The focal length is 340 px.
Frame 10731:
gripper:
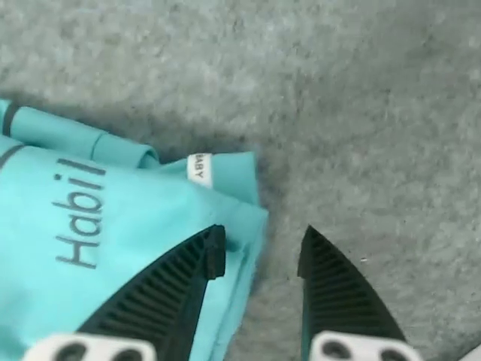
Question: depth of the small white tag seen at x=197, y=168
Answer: The small white tag seen at x=197, y=168 sits about 14.2 centimeters away.

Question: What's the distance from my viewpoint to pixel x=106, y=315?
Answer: Around 8.3 centimeters.

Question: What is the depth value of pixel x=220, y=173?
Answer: It's 14.4 centimeters away.

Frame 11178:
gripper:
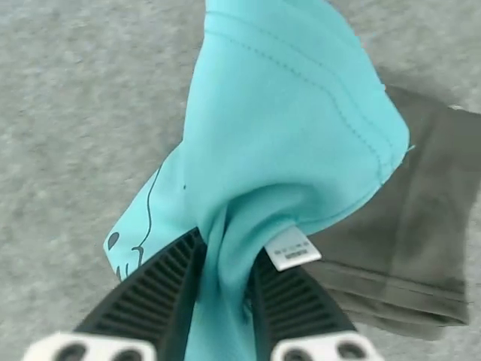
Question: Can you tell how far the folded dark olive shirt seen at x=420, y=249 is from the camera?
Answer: Roughly 26.7 centimeters.

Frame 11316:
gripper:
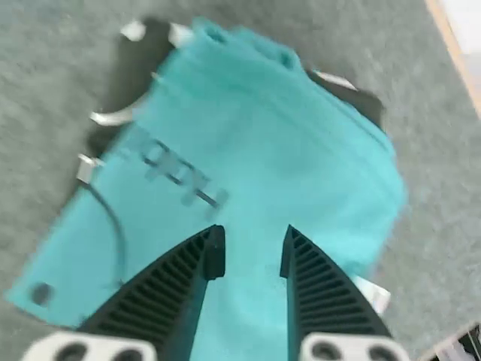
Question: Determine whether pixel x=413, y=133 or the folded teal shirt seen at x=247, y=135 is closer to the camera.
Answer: Should be the folded teal shirt seen at x=247, y=135.

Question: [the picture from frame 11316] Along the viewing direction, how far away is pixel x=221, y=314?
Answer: Estimated at 16.6 centimeters.

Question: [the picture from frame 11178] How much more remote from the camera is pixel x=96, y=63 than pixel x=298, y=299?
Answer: 17.9 centimeters more distance.

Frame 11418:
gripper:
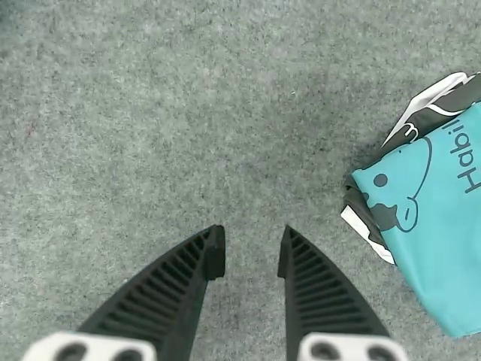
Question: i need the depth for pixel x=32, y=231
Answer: 25.5 centimeters, roughly.

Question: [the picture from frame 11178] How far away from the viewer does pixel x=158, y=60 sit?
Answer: 27.7 centimeters.

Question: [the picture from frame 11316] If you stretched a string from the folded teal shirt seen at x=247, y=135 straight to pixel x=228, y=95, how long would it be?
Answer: Straight line: 2.1 centimeters.

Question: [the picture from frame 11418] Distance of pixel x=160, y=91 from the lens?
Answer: It's about 27.2 centimeters away.

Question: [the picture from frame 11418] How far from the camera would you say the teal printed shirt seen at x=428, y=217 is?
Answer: About 26.4 centimeters.

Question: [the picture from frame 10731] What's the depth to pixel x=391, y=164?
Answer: The depth is 16.6 centimeters.

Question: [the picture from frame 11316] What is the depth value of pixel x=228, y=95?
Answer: It's 16.3 centimeters away.

